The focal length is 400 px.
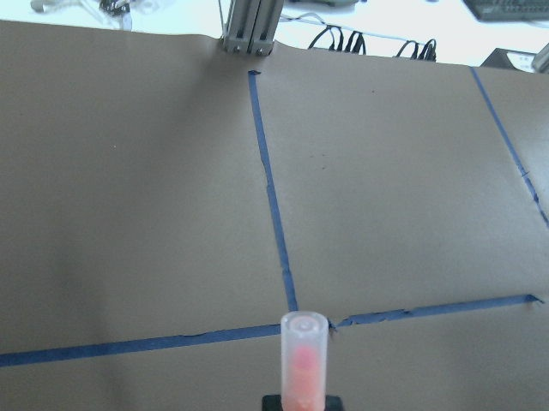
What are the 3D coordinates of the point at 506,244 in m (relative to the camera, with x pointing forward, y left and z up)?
(0.512, -0.298, -0.047)

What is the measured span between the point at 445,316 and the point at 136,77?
1.497 ft

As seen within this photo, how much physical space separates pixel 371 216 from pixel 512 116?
358 mm

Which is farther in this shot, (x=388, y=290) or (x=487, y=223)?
(x=487, y=223)

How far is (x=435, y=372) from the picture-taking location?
1.324 ft

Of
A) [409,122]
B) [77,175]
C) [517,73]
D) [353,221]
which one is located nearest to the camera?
[77,175]

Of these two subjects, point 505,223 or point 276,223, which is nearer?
point 276,223

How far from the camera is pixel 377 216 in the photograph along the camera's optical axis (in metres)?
0.482

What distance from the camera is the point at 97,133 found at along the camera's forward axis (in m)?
0.438

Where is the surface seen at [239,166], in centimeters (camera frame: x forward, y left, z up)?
(46.5, 4.1, 4.8)

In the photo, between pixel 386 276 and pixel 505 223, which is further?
pixel 505 223

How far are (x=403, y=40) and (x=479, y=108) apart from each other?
297 millimetres

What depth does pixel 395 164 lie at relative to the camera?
53.1cm

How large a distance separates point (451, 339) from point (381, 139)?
0.266 meters

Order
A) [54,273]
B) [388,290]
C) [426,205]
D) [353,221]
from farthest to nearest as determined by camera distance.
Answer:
[426,205] → [353,221] → [388,290] → [54,273]

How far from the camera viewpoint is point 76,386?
320mm

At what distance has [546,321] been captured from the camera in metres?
0.470

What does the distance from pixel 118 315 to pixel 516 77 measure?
29.39 inches

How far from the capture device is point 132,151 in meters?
0.438

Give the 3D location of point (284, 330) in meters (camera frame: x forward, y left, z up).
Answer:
(0.132, -0.003, -0.041)

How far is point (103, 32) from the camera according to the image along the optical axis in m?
0.509

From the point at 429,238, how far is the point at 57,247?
40.6cm

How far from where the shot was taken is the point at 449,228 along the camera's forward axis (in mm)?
502
